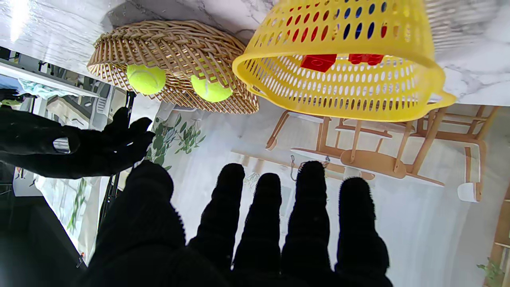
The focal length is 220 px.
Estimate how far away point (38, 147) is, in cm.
17.8
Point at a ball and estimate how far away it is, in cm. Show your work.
Pixel: (211, 92)
Opposite edges: (192, 85), (229, 96)
Span in pixels = √((229 − 192)² + (96 − 85)²) = 39 px
Real span ≈ 5.4 cm
Distance = focal length × real span / span in pixels = 220 × 5.4 / 39 = 30.5 cm
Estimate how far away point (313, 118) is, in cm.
72.2
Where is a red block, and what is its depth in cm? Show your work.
Pixel: (319, 63)
Opposite edges: (301, 63), (334, 63)
Span in pixels = 334 − 301 = 33 px
Real span ≈ 3.6 cm
Distance = focal length × real span / span in pixels = 220 × 3.6 / 33 = 24.0 cm
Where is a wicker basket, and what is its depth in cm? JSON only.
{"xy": [181, 46], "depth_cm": 24.5}
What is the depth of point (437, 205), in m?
0.578
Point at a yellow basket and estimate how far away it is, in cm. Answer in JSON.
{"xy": [381, 93], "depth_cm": 24.6}
